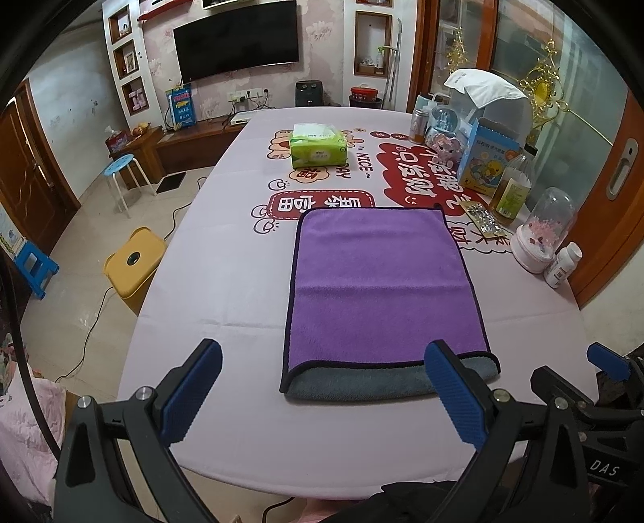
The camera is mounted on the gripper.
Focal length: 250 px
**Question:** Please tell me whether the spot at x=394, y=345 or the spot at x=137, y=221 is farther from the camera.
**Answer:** The spot at x=137, y=221.

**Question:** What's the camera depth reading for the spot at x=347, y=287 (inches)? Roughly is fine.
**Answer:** 14 inches.

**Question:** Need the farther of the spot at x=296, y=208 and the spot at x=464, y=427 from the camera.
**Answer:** The spot at x=296, y=208.

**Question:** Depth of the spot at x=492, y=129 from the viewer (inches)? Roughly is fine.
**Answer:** 16 inches.

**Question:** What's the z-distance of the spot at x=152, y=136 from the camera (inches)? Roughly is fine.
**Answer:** 67 inches.

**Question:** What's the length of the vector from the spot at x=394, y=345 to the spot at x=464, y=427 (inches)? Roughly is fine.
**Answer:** 10 inches.

